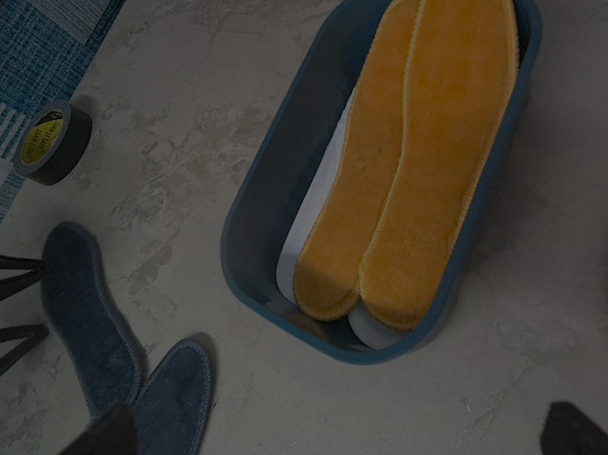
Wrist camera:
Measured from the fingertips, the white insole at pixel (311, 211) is 241 mm away.
